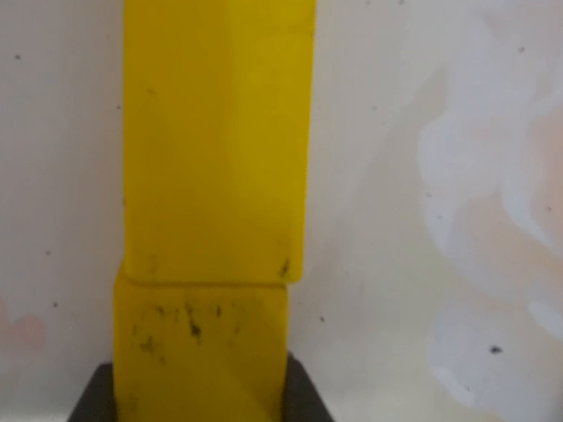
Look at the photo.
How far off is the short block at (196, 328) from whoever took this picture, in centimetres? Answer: 8.4 centimetres
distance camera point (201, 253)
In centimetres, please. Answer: 8.1 centimetres
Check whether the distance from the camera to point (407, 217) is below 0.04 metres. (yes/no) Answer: no
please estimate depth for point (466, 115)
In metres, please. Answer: 0.096 metres
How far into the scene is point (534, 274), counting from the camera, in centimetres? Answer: 10.9 centimetres
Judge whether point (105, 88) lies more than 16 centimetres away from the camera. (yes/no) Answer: no
